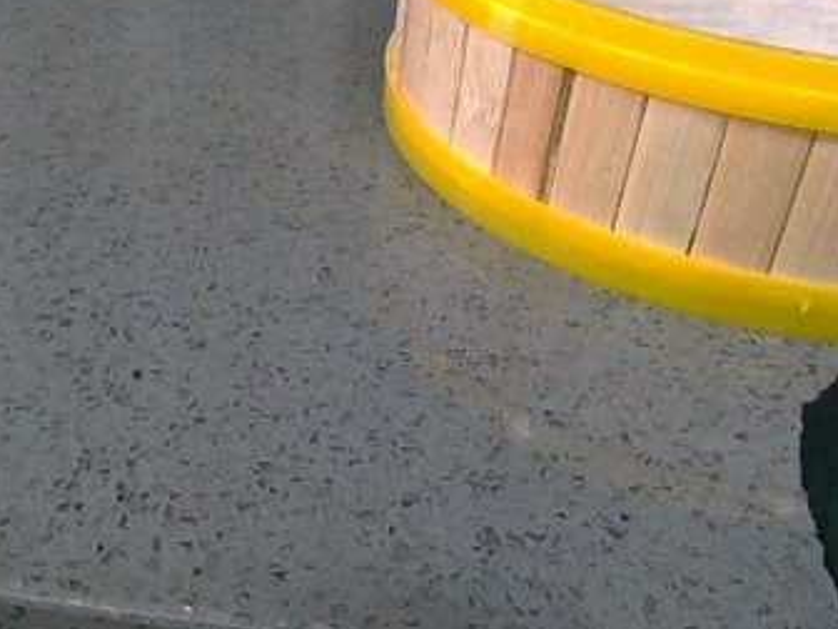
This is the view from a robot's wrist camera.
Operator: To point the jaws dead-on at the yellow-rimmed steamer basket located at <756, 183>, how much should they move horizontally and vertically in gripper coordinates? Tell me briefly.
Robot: Shift 3.7 in to the right and 1.3 in down.
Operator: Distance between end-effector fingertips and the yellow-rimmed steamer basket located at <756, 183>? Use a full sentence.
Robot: Measured from the fingertips, the yellow-rimmed steamer basket located at <756, 183> is 6.0 in away.
